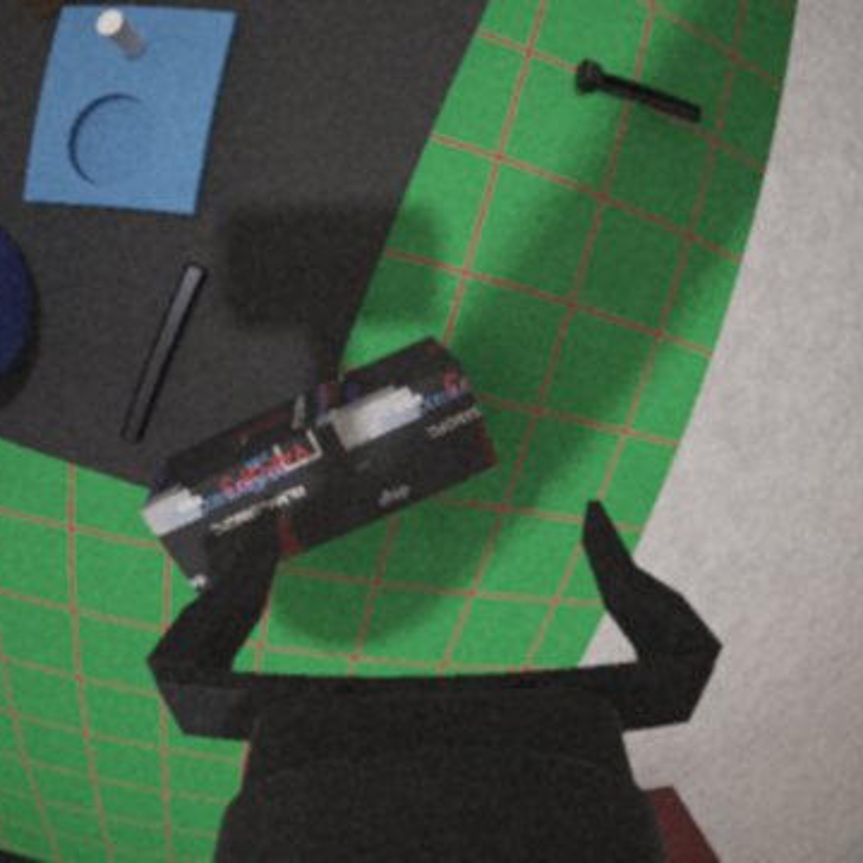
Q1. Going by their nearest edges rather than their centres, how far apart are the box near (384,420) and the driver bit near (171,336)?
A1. 0.012 metres

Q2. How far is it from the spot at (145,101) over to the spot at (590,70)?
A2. 0.155 metres

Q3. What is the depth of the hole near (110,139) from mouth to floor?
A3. 0.008 metres

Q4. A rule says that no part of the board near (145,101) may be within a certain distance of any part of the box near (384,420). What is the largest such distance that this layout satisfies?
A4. 0.075 metres

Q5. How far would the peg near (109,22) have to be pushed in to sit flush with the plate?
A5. 0.027 metres

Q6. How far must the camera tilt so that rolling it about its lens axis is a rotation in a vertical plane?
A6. 66°

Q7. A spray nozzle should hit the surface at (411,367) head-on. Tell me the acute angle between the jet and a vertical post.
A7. 90°

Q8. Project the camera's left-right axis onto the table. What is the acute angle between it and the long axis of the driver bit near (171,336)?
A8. 61°

